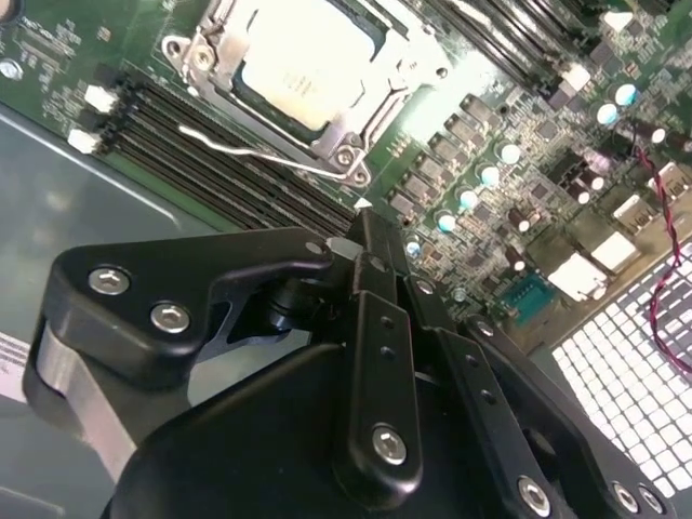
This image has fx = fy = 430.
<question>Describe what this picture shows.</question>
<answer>A black robotic gripper is held over a green computer motherboard with a processor in its socket, memory slots and a metal case around it.</answer>
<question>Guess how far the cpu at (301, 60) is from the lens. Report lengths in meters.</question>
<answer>0.169 m</answer>
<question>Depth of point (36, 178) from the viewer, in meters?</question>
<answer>0.191 m</answer>
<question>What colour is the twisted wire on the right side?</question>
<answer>The twisted wire is mostly dark red.</answer>
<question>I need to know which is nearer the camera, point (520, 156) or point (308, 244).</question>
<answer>point (308, 244)</answer>
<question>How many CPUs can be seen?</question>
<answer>Just one</answer>
